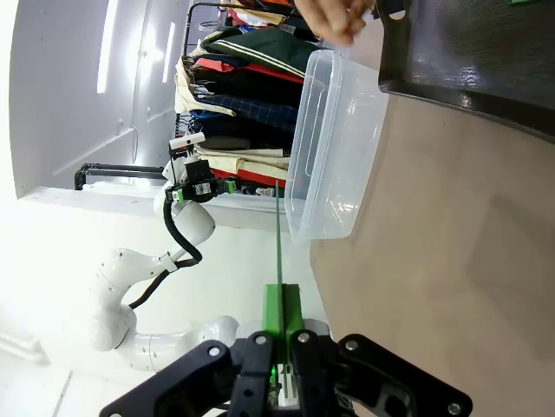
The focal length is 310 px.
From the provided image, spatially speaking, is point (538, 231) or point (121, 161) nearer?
point (538, 231)

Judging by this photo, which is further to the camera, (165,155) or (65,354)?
(165,155)

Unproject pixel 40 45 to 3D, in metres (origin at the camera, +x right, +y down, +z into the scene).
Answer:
(-1.611, -1.150, 1.431)

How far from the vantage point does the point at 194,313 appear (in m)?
2.00

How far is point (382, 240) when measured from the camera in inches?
17.24

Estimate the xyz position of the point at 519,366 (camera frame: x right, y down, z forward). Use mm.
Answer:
(182, 113, 166)

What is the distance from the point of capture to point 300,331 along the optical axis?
11.1 centimetres

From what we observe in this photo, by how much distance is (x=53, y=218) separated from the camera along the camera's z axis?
1667mm

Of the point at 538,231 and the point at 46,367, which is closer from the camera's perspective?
the point at 538,231

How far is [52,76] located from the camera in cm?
170.8

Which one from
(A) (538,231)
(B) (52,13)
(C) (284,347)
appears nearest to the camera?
(C) (284,347)

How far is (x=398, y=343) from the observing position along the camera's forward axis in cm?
35.1

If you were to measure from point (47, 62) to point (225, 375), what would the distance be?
2.48 meters

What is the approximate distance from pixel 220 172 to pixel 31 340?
97.18 inches

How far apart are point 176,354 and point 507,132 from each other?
2.656ft

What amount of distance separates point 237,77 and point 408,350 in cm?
150.8

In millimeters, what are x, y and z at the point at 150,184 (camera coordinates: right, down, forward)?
(-999, -244, 2291)

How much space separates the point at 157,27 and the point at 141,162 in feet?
6.55

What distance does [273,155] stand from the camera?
5.836 ft

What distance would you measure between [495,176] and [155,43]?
4779 millimetres

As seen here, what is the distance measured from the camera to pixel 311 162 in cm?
62.8

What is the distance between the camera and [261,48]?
1.39 metres

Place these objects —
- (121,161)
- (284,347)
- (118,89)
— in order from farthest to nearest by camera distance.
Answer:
(121,161), (118,89), (284,347)
